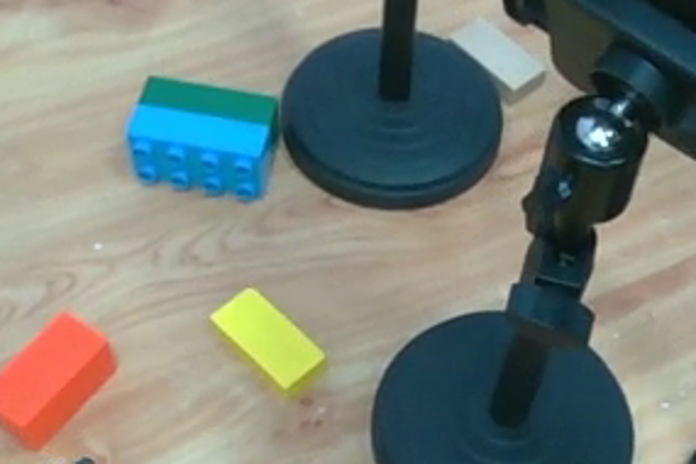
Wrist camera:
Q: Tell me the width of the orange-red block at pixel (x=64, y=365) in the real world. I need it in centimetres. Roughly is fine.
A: about 3 centimetres
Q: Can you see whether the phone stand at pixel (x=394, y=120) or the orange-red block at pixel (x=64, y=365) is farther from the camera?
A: the phone stand
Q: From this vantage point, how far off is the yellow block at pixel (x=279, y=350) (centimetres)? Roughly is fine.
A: about 46 centimetres
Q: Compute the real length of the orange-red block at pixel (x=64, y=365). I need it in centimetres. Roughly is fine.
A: about 5 centimetres
